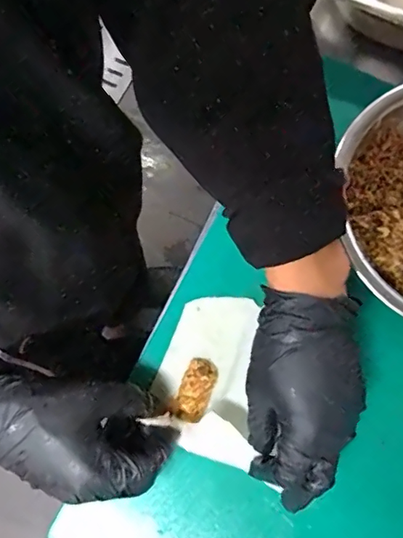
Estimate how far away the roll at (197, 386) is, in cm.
39.8
